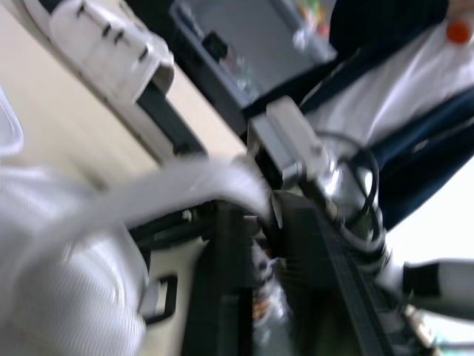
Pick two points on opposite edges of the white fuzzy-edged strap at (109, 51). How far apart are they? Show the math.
Actual size ≈ 7.3 cm
Edge pixels: (93, 83), (126, 20)
Apparent size = √((126 - 93)² + (83 - 20)²) = 71 px
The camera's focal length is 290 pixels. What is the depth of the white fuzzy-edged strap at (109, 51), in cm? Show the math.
Depth = focal length × actual size / apparent size = 290 × 7.3 / 71 = 29.8 cm
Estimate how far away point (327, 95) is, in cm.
88.0
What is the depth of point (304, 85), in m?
0.902
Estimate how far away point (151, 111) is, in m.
0.317
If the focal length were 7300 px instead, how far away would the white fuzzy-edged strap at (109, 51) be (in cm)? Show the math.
Depth = focal length × actual size / apparent size = 7300 × 7.3 / 71 = 750.6 cm
